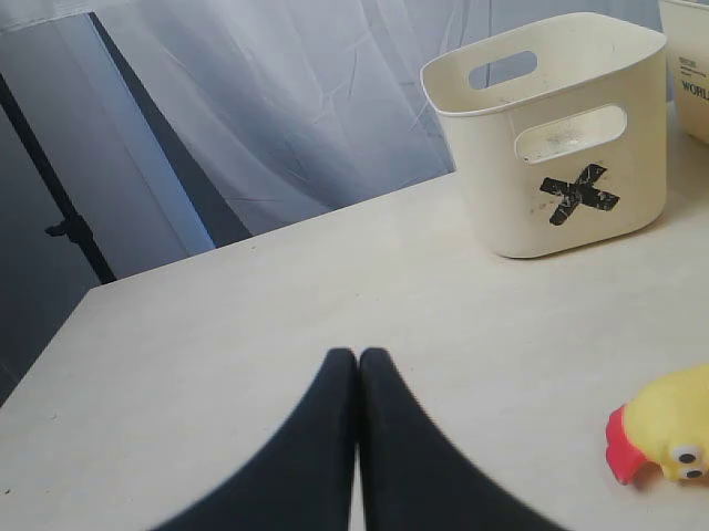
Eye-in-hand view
From the current fingertip position, the rubber chicken at (660, 428) is reached by moving 14.8 centimeters to the right, 10.8 centimeters down and 11.8 centimeters forward.
